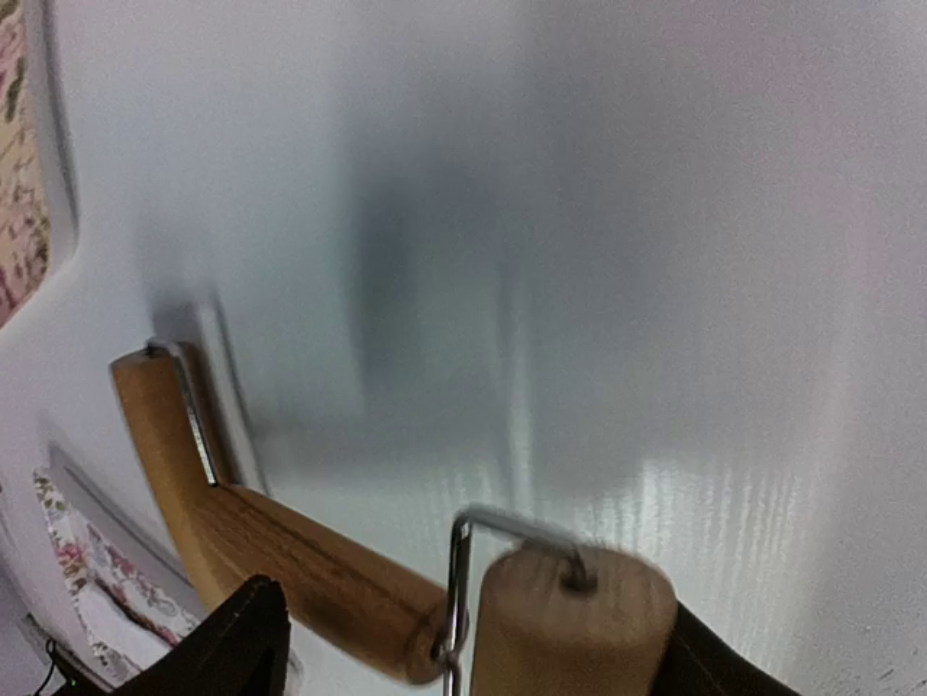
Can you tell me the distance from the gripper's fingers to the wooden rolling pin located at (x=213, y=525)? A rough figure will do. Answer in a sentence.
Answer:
The distance separating the wooden rolling pin located at (x=213, y=525) from the fingertips is 86 millimetres.
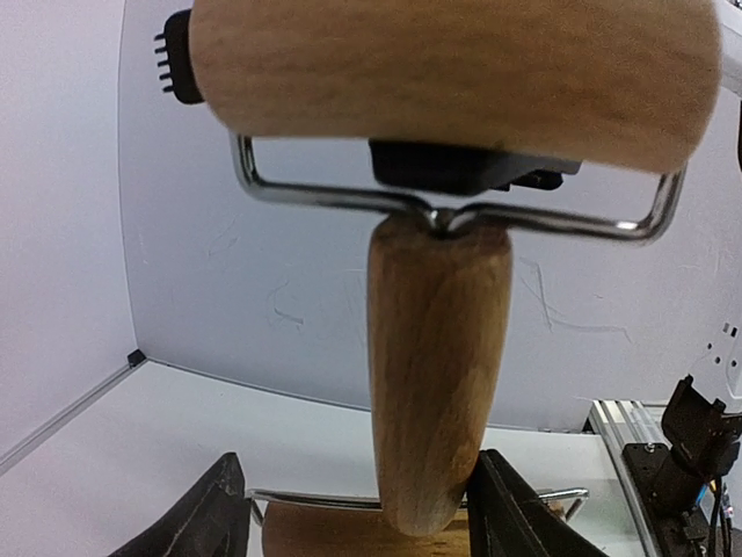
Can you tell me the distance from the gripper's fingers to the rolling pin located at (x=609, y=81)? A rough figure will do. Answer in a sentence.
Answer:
The distance separating the rolling pin located at (x=609, y=81) from the fingertips is 98 millimetres.
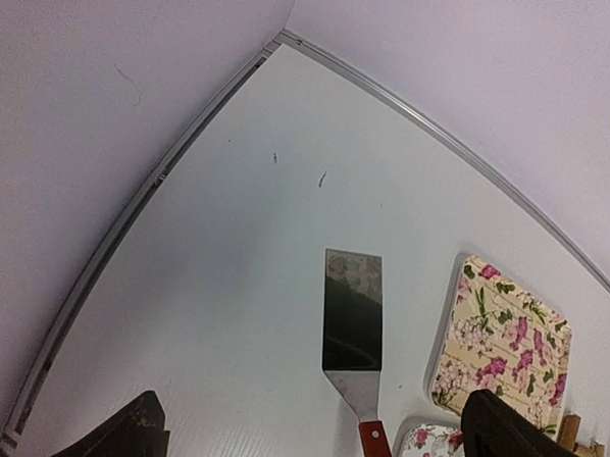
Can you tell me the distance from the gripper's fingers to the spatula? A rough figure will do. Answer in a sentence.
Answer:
The distance separating the spatula from the fingertips is 280 millimetres.
